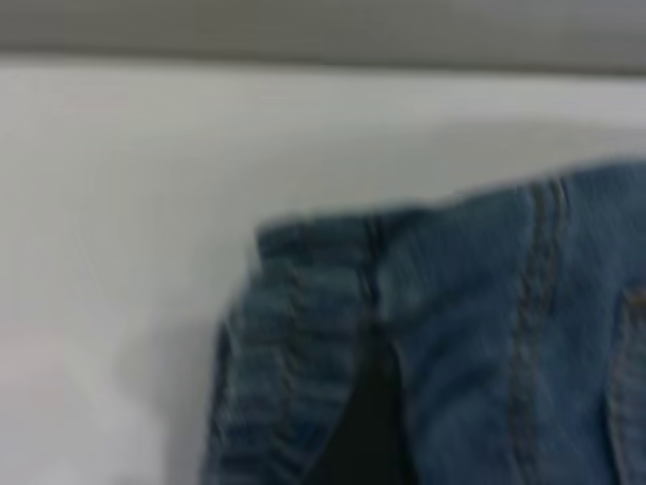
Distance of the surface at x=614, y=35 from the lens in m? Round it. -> 0.31
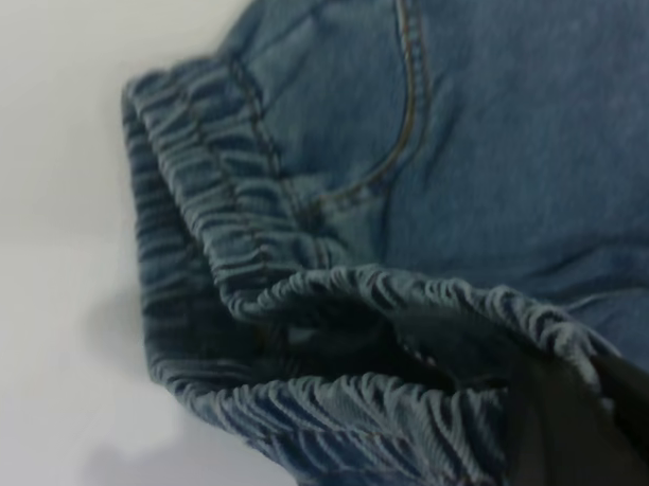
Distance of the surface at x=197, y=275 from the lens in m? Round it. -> 0.26
